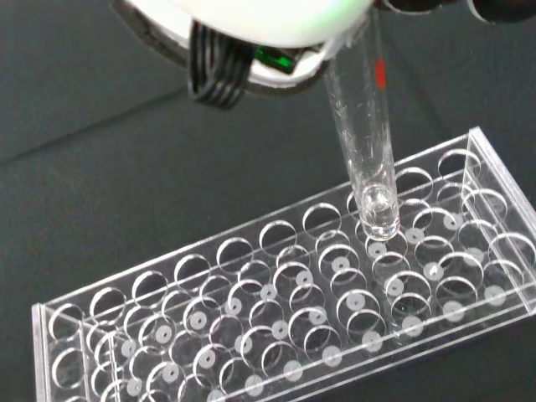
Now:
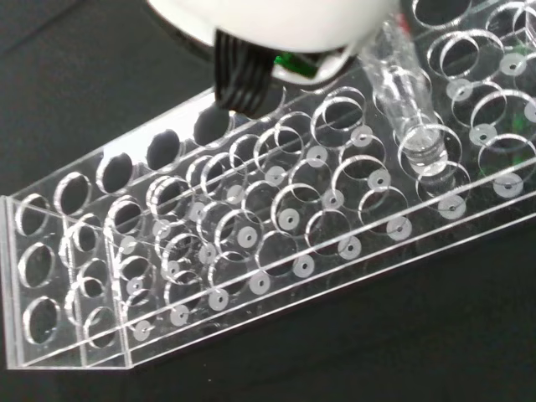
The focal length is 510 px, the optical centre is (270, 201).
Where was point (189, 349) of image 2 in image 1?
out of view
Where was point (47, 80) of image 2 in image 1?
[46, 193]
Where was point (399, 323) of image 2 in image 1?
out of view
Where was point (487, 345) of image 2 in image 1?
out of view
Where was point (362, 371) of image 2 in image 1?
out of view
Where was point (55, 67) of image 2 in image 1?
[55, 182]
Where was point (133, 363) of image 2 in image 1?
out of view
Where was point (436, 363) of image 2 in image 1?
out of view
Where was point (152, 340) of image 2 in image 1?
out of view
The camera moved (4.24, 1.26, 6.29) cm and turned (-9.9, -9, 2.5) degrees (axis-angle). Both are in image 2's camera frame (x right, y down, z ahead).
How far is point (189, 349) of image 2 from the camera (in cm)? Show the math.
In image 1: out of view, so can't triangulate
Depth: about 25.8 cm
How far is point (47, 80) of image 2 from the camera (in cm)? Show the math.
In image 1: (46, 193)
Lens distortion: small
With the camera's turn undone = (46, 193) rotated by (9.9, 9, -2.5) degrees = (132, 114)
Disparity in x = 132 - 47 = 85 px
Pixels from centre = 132 - 270 = -138 px
Depth = (focal length * move right - pixels from centre * move ahead) / disparity = (510 * 4.24 - (-138) * 6.29) / 85 = (2162.4 - (-868.02)) / 85 = 3030.42 / 85 = 35.7 cm
